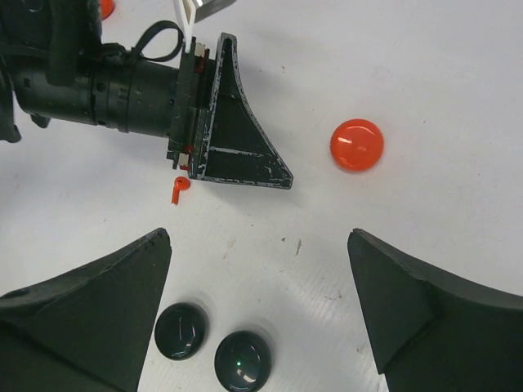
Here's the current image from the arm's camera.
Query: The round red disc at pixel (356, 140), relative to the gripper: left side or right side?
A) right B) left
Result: A
